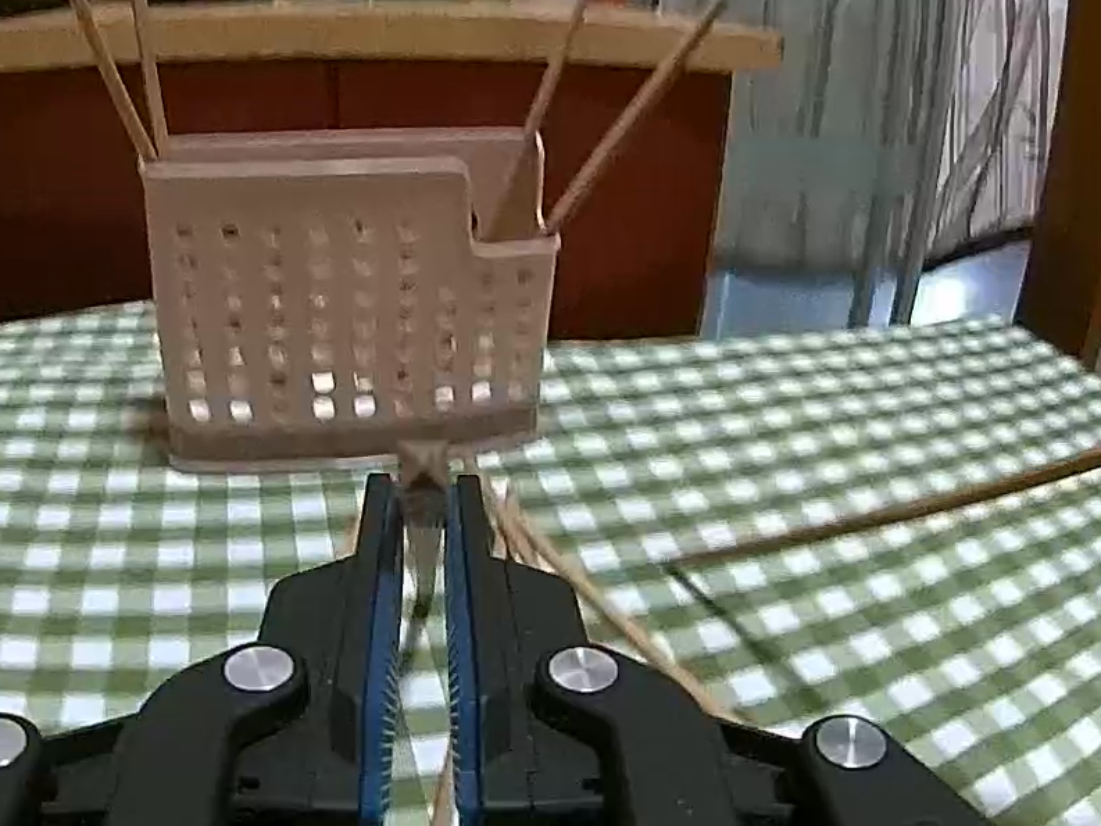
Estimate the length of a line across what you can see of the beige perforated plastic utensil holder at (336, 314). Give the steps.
Physical size: about 17.7 cm
Opposite edges: (156, 308), (552, 271)
Size in pixels = sqrt((552 - 156)^2 + (308 - 271)^2) = 398 px
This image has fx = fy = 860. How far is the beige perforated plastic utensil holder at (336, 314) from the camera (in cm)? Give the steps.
Depth = focal length * physical size / size in pixels = 860 * 17.7 / 398 = 38.2 cm
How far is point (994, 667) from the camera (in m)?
0.255
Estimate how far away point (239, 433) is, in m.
0.382
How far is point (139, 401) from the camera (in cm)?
44.3
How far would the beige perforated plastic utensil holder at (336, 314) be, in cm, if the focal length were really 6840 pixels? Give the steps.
Depth = focal length * physical size / size in pixels = 6840 * 17.7 / 398 = 304.2 cm
